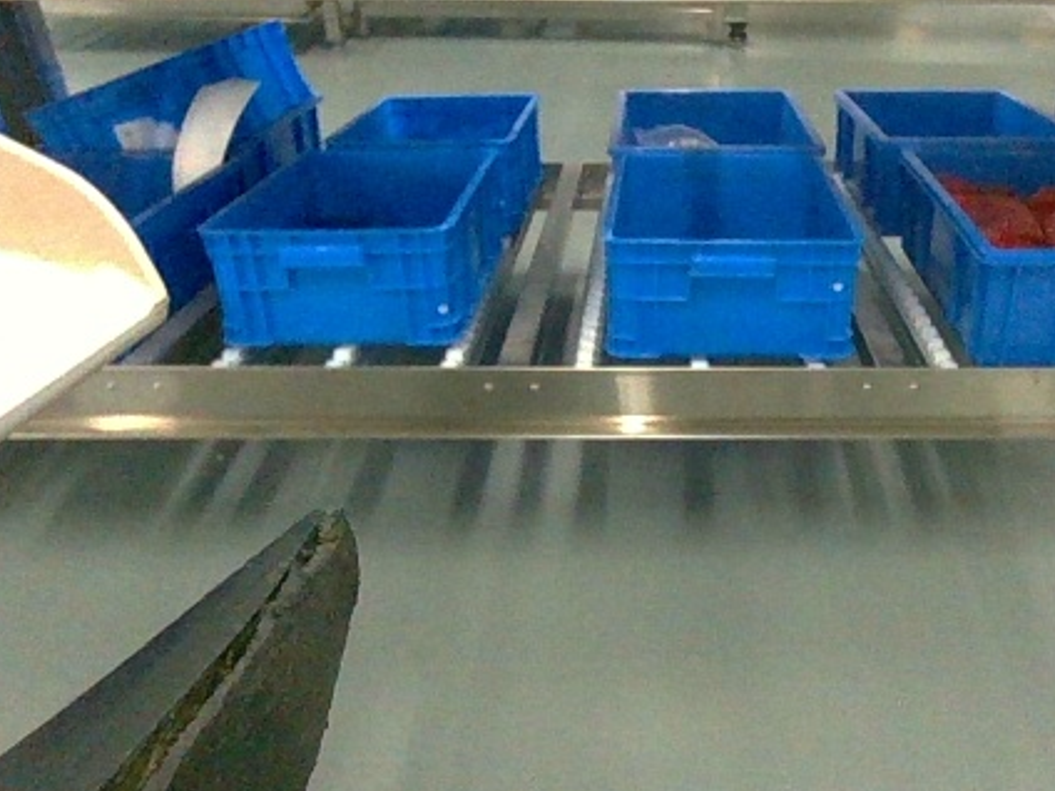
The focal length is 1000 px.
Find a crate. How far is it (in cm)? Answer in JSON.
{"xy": [772, 294], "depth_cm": 122.3}
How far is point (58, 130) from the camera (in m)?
1.583
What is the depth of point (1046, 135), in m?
1.686
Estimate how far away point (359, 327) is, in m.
1.264
